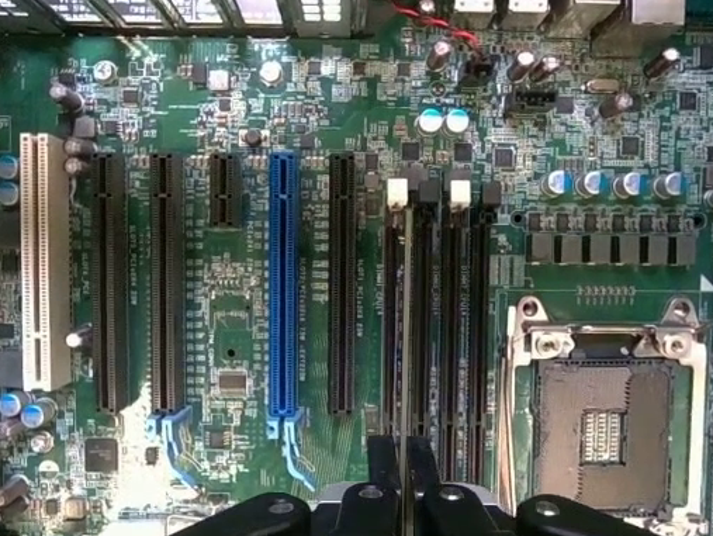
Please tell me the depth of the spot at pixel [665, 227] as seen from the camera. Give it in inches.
It's 7.8 inches away.

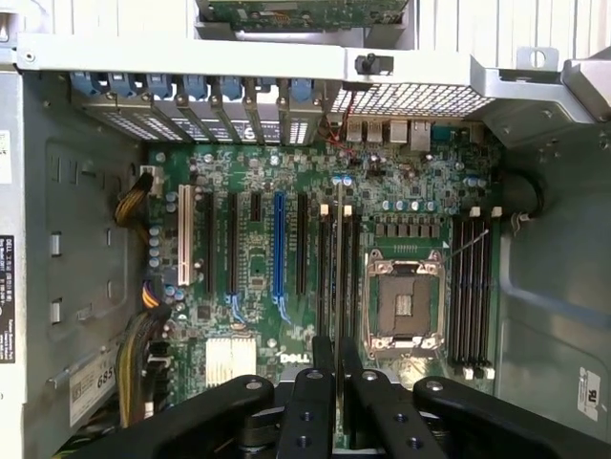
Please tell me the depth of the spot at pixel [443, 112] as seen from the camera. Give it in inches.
It's 11.5 inches away.

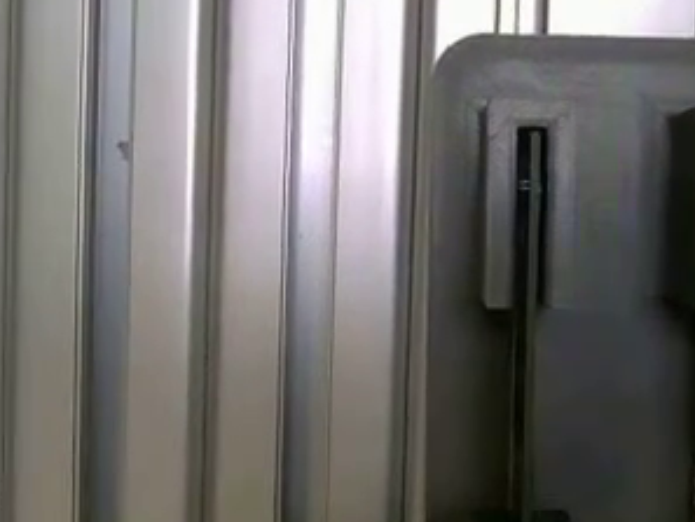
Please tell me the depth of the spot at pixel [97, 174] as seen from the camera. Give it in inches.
It's 7.4 inches away.

